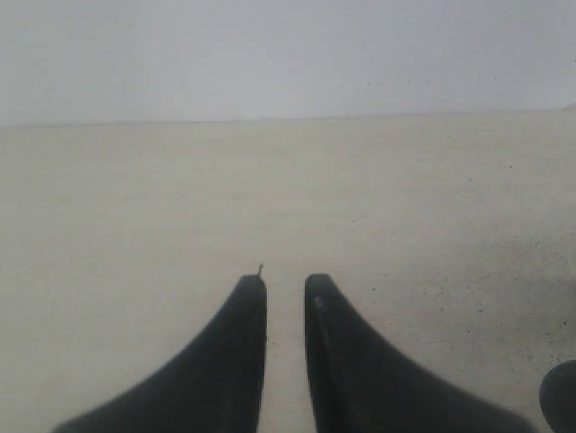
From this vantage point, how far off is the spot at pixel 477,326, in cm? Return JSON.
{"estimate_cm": 33.7}
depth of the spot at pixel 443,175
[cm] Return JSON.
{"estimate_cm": 50.6}
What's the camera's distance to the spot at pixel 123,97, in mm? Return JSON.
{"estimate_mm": 587}
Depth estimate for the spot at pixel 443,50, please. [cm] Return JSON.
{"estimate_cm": 57.2}
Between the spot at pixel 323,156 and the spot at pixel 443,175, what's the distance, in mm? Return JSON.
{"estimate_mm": 128}
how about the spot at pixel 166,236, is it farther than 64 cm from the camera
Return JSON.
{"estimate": false}
